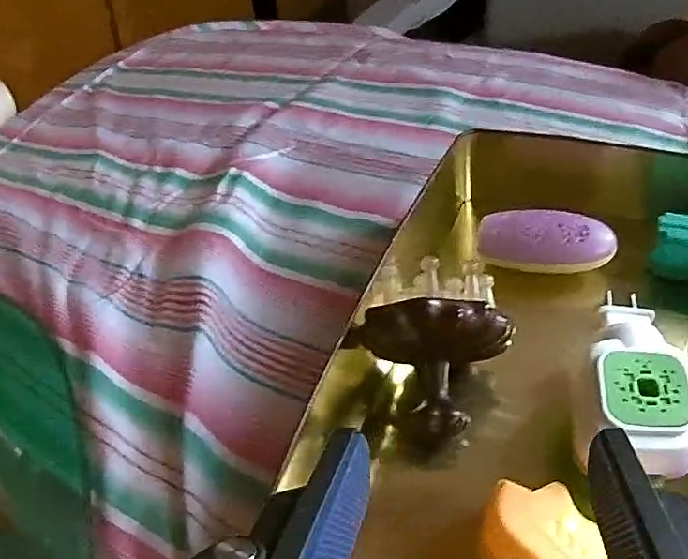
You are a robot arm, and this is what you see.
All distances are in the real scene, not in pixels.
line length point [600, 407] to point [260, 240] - 23.8 centimeters
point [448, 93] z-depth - 47.1 centimeters
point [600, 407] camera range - 18.2 centimeters
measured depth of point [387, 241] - 34.2 centimeters
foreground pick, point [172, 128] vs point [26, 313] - point [26, 313]
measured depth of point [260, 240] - 36.1 centimeters
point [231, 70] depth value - 59.2 centimeters
